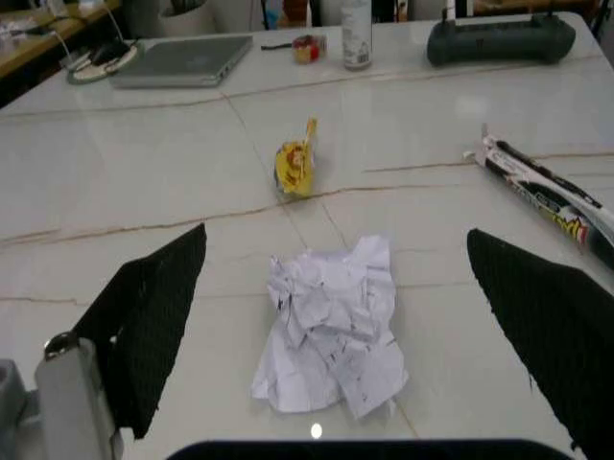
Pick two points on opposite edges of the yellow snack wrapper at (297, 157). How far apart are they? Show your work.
Actual span ≈ 4.7 cm
Edges: (276, 157), (312, 158)
Span in the image = √((312 − 276)² + (158 − 157)²) = 36 px
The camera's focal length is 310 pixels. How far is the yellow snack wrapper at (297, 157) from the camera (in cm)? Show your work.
Depth = focal length × actual span ÷ span in the image = 310 × 4.7 ÷ 36 = 40.5 cm
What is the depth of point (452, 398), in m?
0.237
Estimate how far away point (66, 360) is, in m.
0.064
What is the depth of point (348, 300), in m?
0.244
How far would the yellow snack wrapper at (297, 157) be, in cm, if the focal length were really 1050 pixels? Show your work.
Depth = focal length × actual span ÷ span in the image = 1050 × 4.7 ÷ 36 = 137.1 cm
